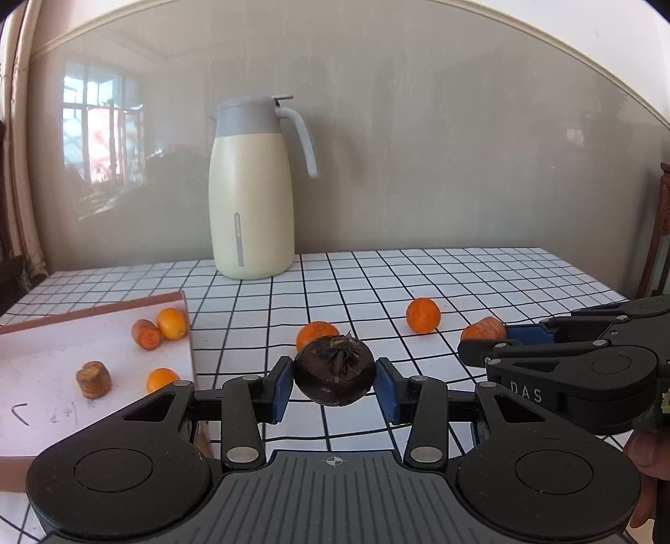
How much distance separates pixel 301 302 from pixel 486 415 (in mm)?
341

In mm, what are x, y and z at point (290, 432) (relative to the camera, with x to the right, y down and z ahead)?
(-33, 107, 217)

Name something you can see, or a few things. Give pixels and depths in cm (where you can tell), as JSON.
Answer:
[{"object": "tray", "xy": [63, 356]}, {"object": "dark round fruit", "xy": [334, 370], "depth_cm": 13.5}]

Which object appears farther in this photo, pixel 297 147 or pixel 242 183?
pixel 297 147

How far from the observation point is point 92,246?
1.735 feet

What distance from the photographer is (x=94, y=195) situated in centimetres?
49.0

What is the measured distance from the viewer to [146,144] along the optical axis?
474 millimetres

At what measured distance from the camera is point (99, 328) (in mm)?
284

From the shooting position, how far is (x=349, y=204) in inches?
22.78

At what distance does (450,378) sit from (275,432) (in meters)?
0.164

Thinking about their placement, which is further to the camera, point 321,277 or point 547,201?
point 547,201

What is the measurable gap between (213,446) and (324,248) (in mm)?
458

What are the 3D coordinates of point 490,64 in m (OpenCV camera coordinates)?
(0.334, -0.481, 0.480)

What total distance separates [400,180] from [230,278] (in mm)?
361

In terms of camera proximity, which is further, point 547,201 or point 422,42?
point 547,201

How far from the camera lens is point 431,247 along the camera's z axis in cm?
63.7

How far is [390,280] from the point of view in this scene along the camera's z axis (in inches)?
18.44

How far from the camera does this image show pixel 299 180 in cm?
54.7
